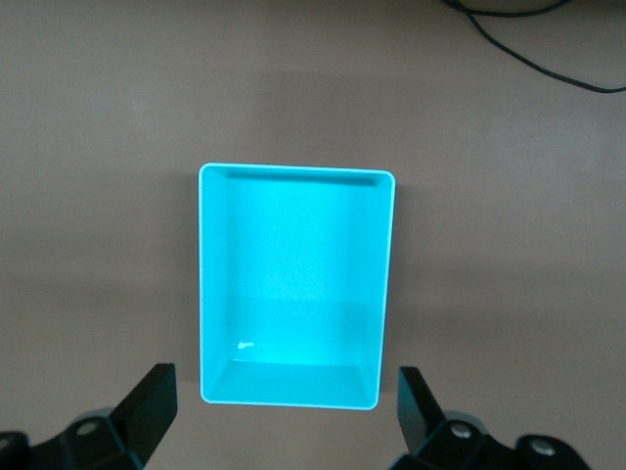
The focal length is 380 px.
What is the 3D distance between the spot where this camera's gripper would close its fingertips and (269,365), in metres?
0.460

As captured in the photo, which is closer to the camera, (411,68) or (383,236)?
(383,236)

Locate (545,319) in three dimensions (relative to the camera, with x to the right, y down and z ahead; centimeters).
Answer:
(36.2, 13.1, 59.1)

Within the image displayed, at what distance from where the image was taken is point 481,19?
52.9 centimetres

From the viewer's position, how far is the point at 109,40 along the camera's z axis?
537mm

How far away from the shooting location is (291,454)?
0.629m

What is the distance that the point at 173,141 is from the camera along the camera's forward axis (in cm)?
55.7

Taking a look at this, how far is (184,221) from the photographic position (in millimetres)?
574

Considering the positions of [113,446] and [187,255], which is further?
[187,255]

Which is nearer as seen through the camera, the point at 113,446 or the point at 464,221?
the point at 113,446

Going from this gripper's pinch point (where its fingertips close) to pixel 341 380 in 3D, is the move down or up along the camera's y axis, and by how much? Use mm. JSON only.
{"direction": "down", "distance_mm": 155}

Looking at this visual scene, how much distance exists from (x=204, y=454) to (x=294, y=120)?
0.563m

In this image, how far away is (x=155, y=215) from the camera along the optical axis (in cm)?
57.3

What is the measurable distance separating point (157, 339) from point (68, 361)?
154 millimetres

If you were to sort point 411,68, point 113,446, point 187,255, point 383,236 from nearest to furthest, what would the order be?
point 113,446 → point 383,236 → point 411,68 → point 187,255

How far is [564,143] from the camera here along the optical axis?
55.2 centimetres

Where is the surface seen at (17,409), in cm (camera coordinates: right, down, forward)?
(-49.3, 28.6, 62.1)

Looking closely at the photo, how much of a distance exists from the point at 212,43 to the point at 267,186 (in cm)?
21.7

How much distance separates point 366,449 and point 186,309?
37.6 cm

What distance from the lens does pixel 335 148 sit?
55.6cm

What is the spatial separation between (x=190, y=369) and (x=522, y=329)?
1.754 ft

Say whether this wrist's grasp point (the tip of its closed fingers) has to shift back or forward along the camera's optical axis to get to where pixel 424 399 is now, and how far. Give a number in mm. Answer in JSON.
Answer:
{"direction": "back", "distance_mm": 42}

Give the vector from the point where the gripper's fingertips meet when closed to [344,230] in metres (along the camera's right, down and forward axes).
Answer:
(0.055, -0.069, 0.408)

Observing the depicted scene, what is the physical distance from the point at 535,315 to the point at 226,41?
62.3 cm

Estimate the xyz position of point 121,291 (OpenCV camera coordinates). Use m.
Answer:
(-0.304, 0.086, 0.590)

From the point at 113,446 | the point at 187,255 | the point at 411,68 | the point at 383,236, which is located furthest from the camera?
the point at 187,255

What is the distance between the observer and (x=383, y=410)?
616 mm
